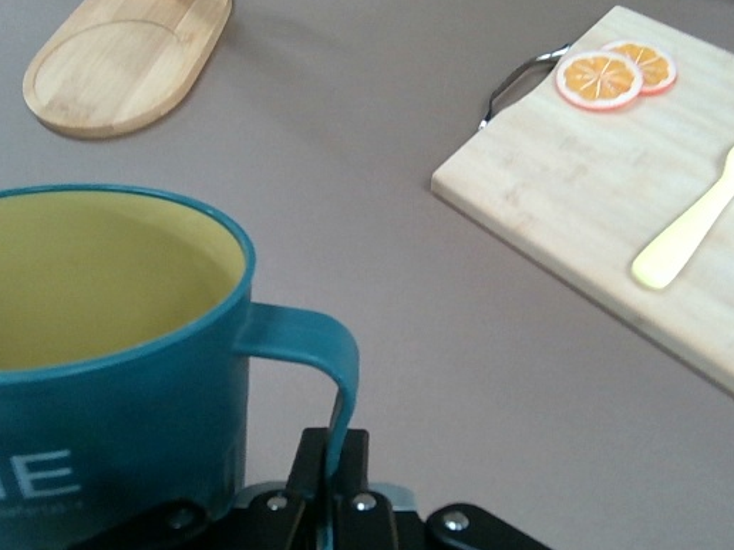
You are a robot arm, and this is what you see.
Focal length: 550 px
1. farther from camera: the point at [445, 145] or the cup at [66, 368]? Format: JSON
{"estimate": "point at [445, 145]"}
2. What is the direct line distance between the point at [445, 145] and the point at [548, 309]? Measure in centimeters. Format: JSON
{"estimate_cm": 14.2}
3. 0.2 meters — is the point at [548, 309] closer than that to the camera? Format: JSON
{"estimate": false}
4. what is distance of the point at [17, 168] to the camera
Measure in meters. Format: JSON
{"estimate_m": 0.404}
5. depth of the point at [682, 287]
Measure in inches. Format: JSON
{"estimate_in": 12.3}
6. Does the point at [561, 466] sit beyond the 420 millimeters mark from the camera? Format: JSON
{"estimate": false}
